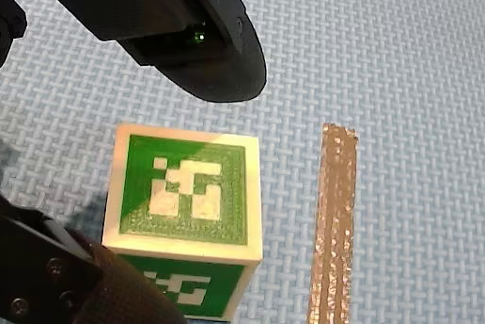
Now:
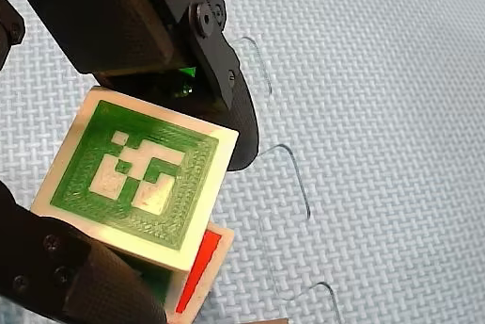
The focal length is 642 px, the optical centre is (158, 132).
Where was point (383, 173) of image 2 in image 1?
out of view
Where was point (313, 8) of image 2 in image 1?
out of view
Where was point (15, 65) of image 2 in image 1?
[463, 89]
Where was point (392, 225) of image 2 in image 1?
out of view
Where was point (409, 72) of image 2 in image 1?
out of view
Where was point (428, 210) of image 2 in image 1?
out of view
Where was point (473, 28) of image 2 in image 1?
out of view
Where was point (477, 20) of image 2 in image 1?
out of view
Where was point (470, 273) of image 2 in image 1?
out of view
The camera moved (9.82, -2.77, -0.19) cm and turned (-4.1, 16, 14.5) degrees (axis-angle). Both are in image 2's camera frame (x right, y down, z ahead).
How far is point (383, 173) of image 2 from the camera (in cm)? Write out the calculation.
Match in image 1: out of view, so can't triangulate
Depth by eye ≈ 22.8 cm
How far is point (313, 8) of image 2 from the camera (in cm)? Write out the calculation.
Match in image 1: out of view, so can't triangulate
Depth by eye ≈ 28.5 cm
